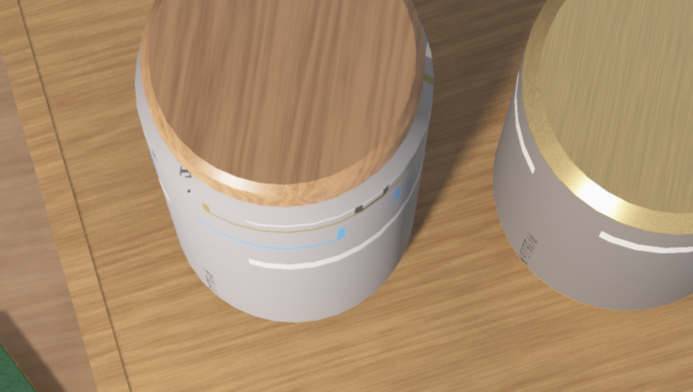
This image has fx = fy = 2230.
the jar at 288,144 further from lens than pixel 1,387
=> No.
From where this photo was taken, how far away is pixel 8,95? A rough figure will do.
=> 130 centimetres.
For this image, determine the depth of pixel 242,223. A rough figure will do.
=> 50 centimetres.
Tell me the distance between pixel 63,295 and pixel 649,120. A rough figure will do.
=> 79 centimetres.
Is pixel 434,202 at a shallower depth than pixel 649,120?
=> No.
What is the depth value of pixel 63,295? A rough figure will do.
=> 128 centimetres.
